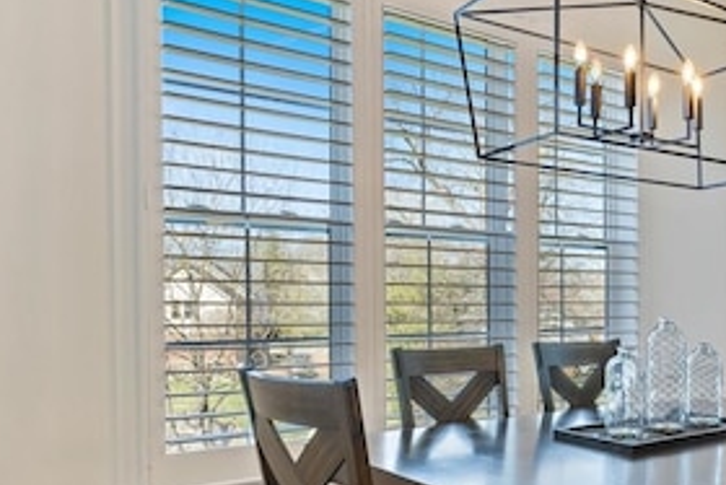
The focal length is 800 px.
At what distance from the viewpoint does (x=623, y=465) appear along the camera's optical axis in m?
1.70

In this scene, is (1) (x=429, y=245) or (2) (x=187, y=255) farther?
(1) (x=429, y=245)

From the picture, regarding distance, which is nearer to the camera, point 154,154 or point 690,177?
point 154,154

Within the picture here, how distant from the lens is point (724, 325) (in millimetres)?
4117

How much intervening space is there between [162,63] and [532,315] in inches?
69.4

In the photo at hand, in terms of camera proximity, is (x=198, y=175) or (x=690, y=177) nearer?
(x=198, y=175)

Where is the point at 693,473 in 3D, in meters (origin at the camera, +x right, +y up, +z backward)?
(0.71, -0.50, -1.59)

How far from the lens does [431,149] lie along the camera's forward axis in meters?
3.19

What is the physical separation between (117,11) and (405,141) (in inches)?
41.5

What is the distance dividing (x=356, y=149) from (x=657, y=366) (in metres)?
1.38

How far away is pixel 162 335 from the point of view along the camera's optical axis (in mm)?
2616

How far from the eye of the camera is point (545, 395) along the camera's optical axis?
9.04ft

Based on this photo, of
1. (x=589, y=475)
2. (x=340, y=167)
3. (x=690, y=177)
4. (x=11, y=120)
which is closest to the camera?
(x=589, y=475)

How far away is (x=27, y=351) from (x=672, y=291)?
292 cm

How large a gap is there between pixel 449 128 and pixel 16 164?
1527 millimetres

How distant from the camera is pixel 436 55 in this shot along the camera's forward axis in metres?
3.25

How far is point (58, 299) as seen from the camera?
252 cm

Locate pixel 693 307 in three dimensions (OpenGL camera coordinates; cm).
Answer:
(176, -34, -400)

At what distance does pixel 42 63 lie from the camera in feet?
8.40

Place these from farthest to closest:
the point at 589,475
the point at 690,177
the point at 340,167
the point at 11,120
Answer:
the point at 690,177 > the point at 340,167 > the point at 11,120 > the point at 589,475

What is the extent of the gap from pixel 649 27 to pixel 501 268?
1.68 metres

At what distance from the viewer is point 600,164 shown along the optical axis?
3.76 meters

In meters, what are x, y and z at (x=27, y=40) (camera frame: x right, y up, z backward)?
(-0.92, 0.56, -2.54)
